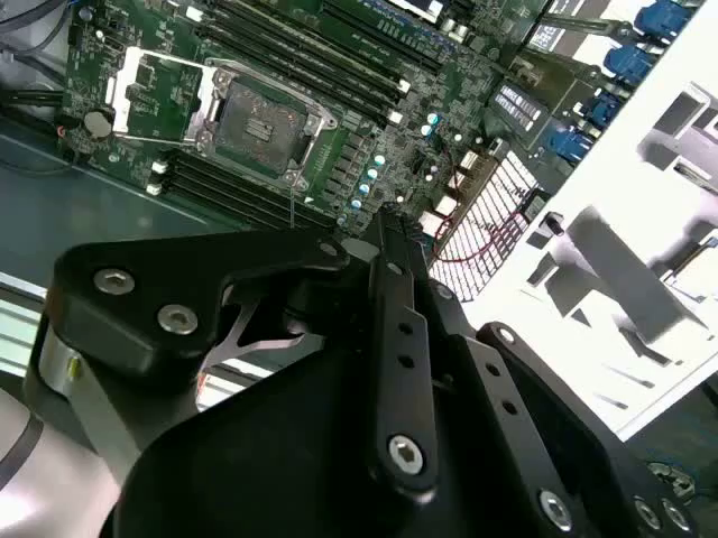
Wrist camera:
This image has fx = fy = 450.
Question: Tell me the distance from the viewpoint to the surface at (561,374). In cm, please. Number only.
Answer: 48.8

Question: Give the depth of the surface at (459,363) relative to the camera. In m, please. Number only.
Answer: 0.095

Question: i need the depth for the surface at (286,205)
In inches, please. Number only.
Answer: 14.6

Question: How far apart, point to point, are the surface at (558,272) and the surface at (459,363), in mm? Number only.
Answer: 358

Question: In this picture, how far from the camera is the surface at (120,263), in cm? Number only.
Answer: 7.8

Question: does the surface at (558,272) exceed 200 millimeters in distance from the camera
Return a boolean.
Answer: True

